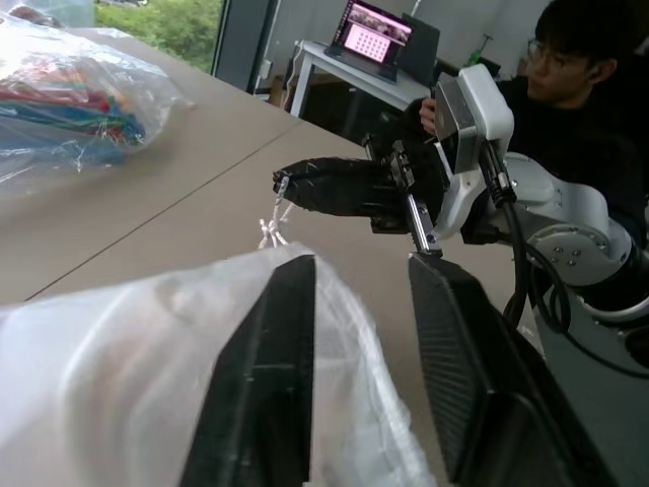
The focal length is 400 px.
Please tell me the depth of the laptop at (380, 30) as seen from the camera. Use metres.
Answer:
Approximately 1.499 m.
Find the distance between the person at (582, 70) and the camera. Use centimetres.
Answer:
Somewhere near 89.2 cm.
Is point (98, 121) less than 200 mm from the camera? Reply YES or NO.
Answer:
NO.
